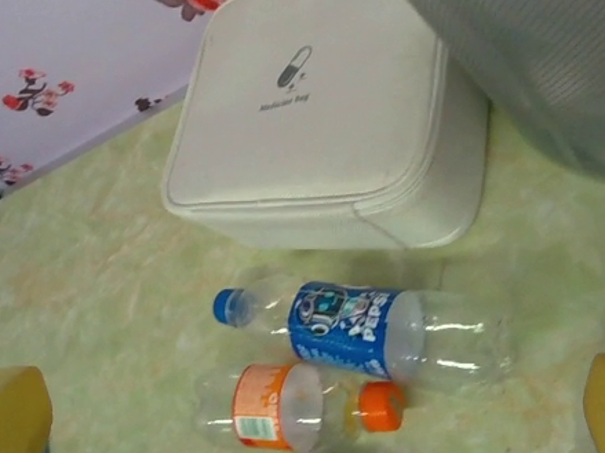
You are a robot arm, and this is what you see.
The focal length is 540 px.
the blue-labelled bottle near (x=432, y=340) left/right of gripper = right
fingertips to the white box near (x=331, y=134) along approach axis (inches) = 11
viewer distance to the blue-labelled bottle near (x=432, y=340) (inches) = 12
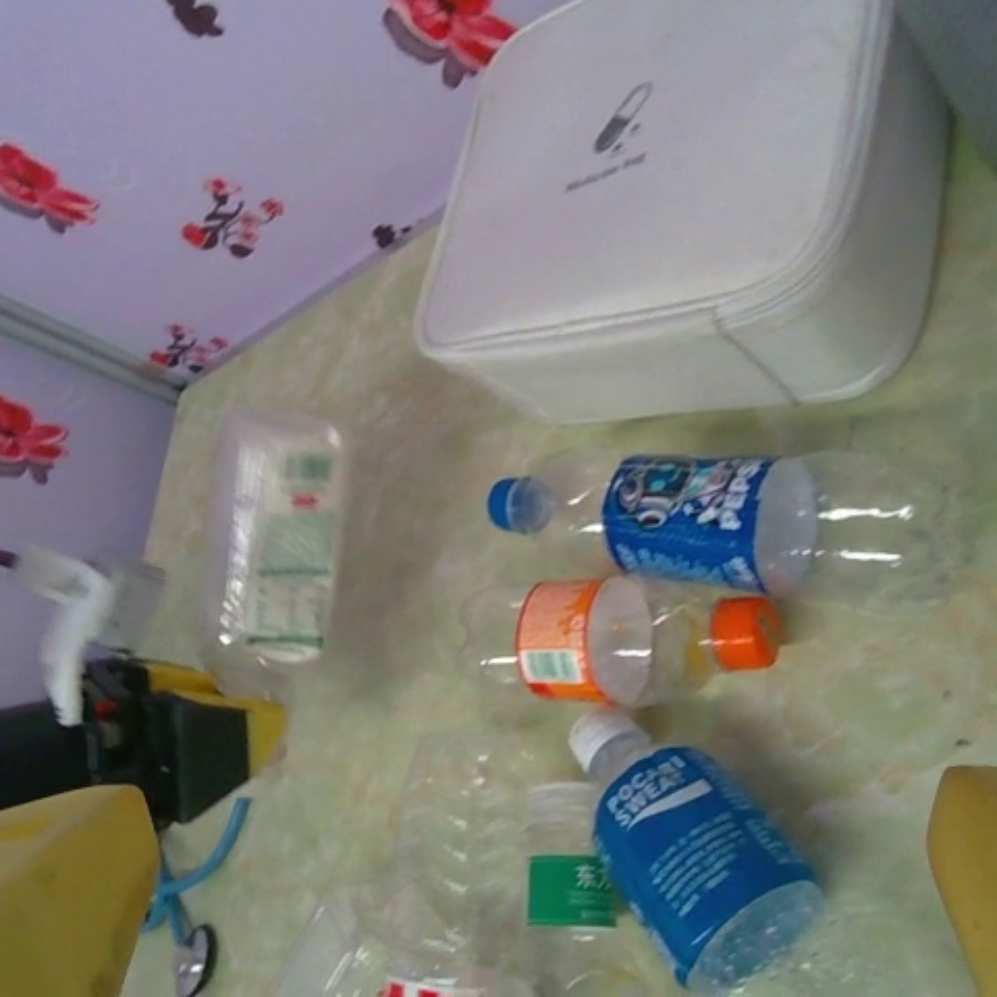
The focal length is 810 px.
the white box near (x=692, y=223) left/right of gripper = right
fingertips to the blue-labelled bottle near (x=711, y=877) along approach axis (inches) = 5
viewer distance to the white box (inches) = 14
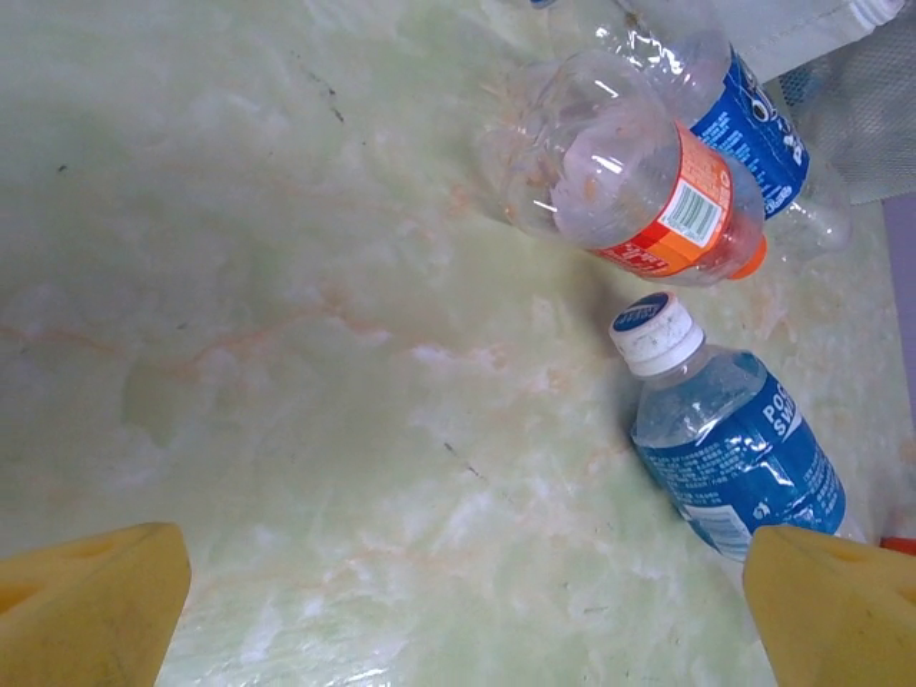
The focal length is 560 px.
the blue-labelled bottle near (x=723, y=437) left/right of gripper = right
fingertips to the blue-labelled bottle near (x=723, y=437) along approach axis (inches) = 4
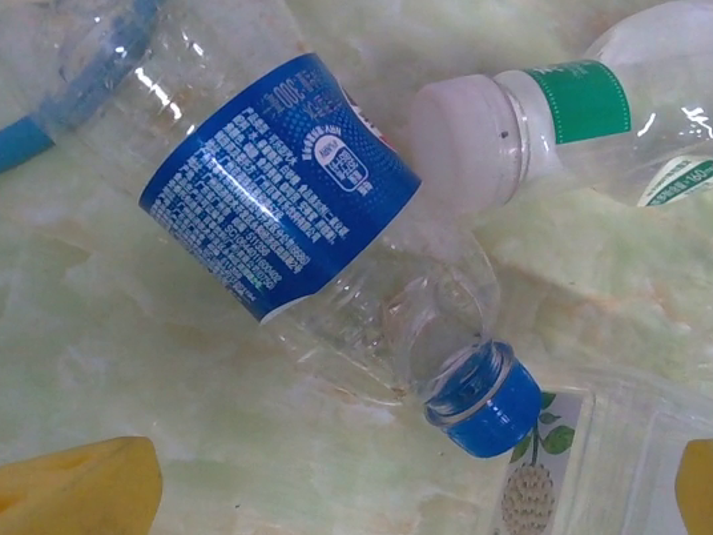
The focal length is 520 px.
the blue-capped bottle near (x=164, y=64) left/right of gripper = left
fingertips to the blue-capped bottle near (x=164, y=64) along approach axis (inches) = 2
